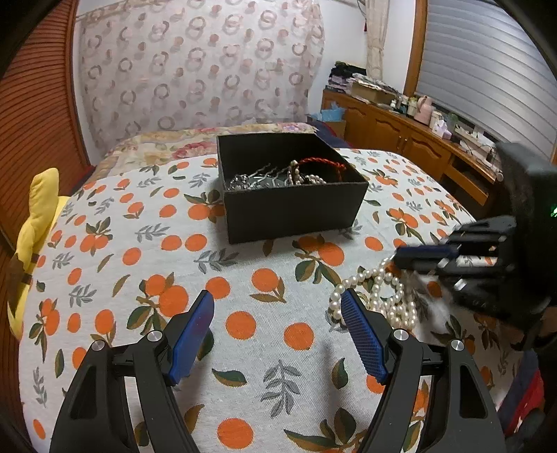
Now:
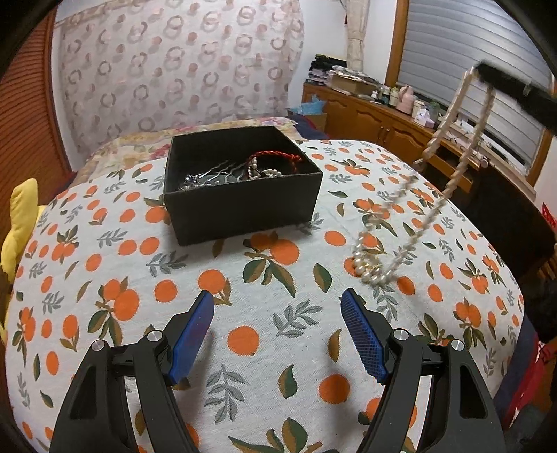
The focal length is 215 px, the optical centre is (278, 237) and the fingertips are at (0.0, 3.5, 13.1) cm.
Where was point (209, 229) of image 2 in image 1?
[260, 229]
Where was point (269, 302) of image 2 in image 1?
[321, 301]
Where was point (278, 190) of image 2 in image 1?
[327, 196]
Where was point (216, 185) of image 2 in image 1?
[270, 188]
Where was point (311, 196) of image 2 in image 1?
[356, 204]
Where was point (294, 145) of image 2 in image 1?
[338, 154]
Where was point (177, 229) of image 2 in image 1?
[230, 227]
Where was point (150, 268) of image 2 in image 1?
[199, 265]
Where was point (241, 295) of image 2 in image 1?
[294, 293]
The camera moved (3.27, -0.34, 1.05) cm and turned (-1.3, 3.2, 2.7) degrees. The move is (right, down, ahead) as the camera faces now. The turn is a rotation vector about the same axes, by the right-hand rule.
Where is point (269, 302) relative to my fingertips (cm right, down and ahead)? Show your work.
Match in image 1: (321, 301)
Lens distortion: small
With the camera's turn undone = (321, 301) rotated by (1.3, -3.2, -2.7) degrees = (311, 293)
Disparity in x = 311 - 269 = 42 px
Pixels from centre = 311 - 278 = 33 px
Depth = (focal length * move right - pixels from centre * move ahead) / disparity = (215 * 3.27 - 33 * 1.05) / 42 = (703.05 - 34.65) / 42 = 668.4 / 42 = 15.9 cm
Right of the camera ~ -0.6 cm
Down from the camera ~ 5.0 cm
From the fingertips = (right, down, depth) - fingertips = (-0.6, 5.0, 15.9) - (0.0, 3.5, 13.1) = (-0.6, 1.5, 2.8) cm
Is that point where the fingertips would close? no
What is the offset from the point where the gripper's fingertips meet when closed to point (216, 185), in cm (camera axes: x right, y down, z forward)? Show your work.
Match in image 1: (270, 188)
Lens distortion: too large to triangulate
Depth ~ 14.5 cm
Right of the camera ~ -4.4 cm
Down from the camera ~ -3.7 cm
From the fingertips = (right, down, depth) - fingertips = (-4.4, -3.7, 14.5) - (0.0, 3.5, 13.1) = (-4.4, -7.2, 1.4) cm
Is that point where the fingertips would close? no
